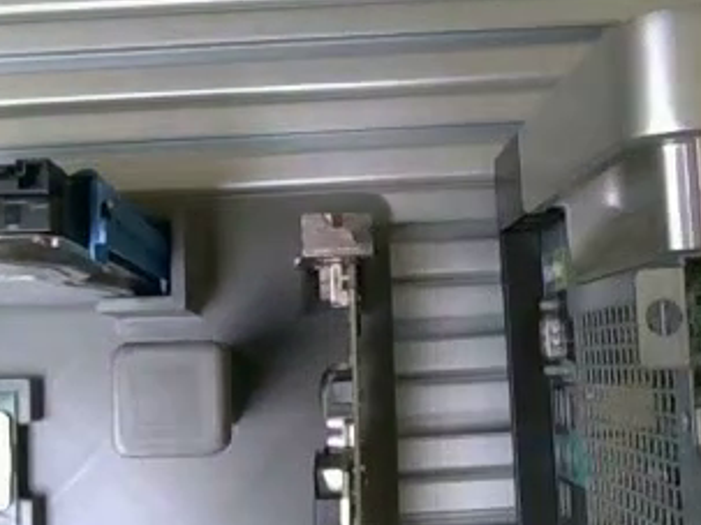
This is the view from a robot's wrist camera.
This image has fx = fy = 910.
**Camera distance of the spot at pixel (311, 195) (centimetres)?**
37.7 centimetres, roughly.

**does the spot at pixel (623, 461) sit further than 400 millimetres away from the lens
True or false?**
false

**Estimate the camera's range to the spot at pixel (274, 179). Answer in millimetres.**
Roughly 380 millimetres.

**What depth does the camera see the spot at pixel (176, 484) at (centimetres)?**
It's roughly 35.9 centimetres from the lens.

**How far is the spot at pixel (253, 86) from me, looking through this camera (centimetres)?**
Around 38.5 centimetres.

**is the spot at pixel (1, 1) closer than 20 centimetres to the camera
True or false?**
false

